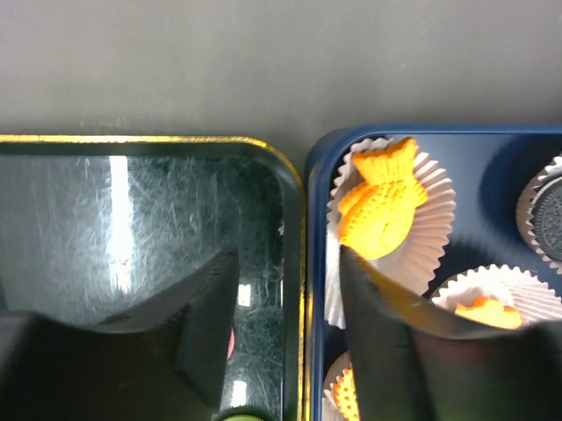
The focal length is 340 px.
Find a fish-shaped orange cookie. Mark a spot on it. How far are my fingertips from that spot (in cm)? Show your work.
Where the fingertips would meet: pixel (287, 255), depth ≈ 14.9 cm
Fish-shaped orange cookie: pixel (378, 210), depth ≈ 17.3 cm
Forward = object depth − fingertip depth = 17.3 − 14.9 = 2.4 cm
Right of the fingertips ≈ 4.6 cm
Down from the fingertips ≈ -1.9 cm
Straight-line distance = √(forward² + right² + down²) = √(2.4² + 4.6² + (-1.9)²) = 5.5 cm
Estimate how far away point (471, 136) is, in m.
0.17
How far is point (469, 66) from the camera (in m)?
0.17
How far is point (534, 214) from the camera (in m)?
0.17
